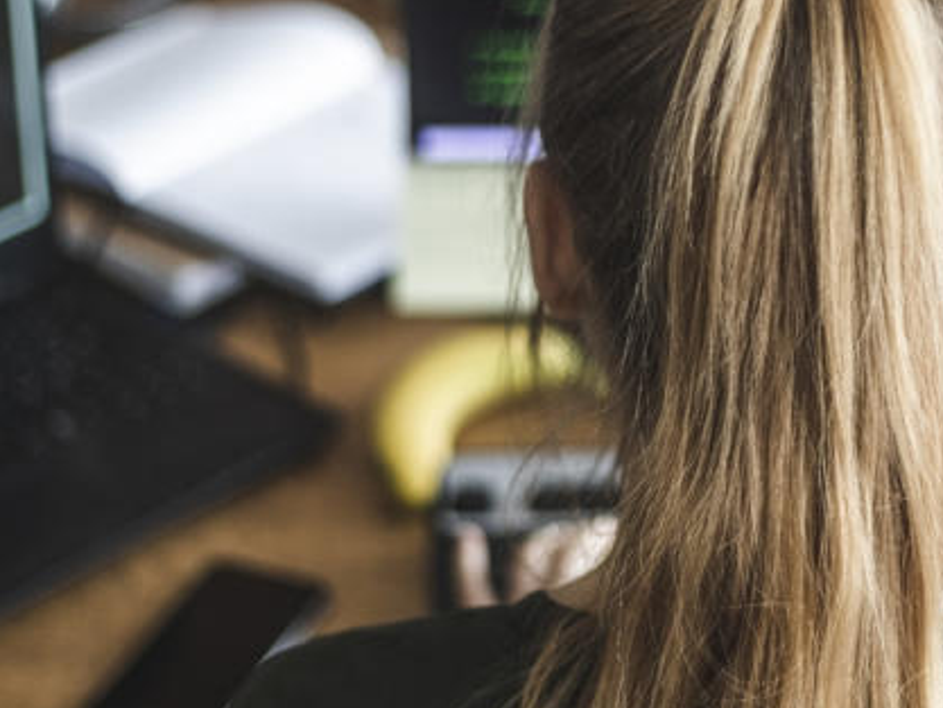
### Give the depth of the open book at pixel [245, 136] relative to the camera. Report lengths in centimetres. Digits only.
185

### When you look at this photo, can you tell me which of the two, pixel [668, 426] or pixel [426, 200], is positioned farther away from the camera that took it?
pixel [426, 200]

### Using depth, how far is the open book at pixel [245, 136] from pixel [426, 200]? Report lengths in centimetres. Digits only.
15

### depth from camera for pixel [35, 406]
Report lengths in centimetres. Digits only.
167

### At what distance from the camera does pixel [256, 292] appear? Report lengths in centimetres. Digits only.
177

